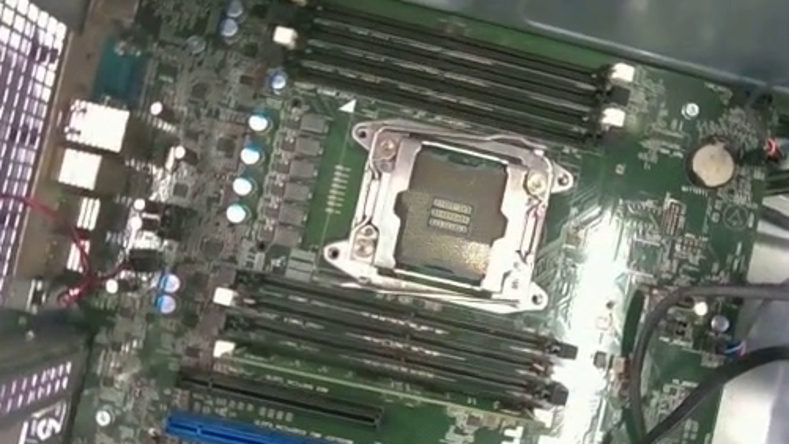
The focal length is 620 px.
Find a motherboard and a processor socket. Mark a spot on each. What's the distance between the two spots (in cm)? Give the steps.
Motherboard: pixel (400, 225), depth ≈ 28.1 cm
Processor socket: pixel (451, 214), depth ≈ 28.3 cm
Gap across the image ≈ 2.3 cm
Depth gap = 28.3 - 28.1 = 0.2 cm
Total distance = √(gap across the image² + depth gap²) = √(2.3² + 0.2²) = 2.3 cm
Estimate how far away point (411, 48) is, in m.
0.282
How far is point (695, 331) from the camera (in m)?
0.289
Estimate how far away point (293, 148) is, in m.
0.281
